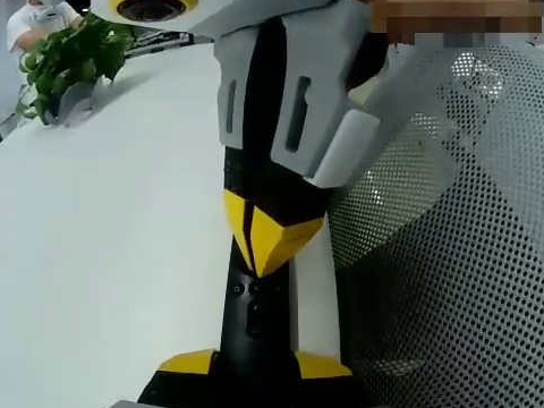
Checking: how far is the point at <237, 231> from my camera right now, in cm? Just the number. 12.3
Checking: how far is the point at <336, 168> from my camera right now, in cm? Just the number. 7.7
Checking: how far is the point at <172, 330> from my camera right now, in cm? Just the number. 12.1
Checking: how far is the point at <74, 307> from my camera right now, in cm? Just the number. 11.9
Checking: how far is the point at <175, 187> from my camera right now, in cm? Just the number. 21.3
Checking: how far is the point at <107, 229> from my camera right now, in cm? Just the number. 17.3
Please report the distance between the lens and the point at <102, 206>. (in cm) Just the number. 19.3
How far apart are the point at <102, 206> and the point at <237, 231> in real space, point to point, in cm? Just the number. 16.4
